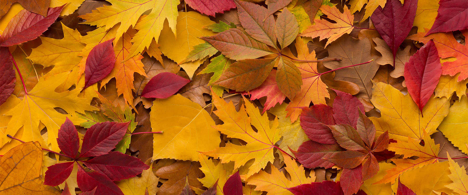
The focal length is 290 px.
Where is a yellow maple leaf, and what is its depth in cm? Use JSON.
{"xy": [46, 111], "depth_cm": 32.3}
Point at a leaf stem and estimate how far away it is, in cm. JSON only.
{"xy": [18, 72], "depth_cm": 32.8}
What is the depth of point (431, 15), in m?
0.321
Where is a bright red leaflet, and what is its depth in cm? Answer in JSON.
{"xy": [423, 74], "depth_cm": 31.1}
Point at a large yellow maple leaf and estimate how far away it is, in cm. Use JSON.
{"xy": [245, 134], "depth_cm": 32.0}
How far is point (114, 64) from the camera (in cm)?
32.8
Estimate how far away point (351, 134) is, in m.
0.304
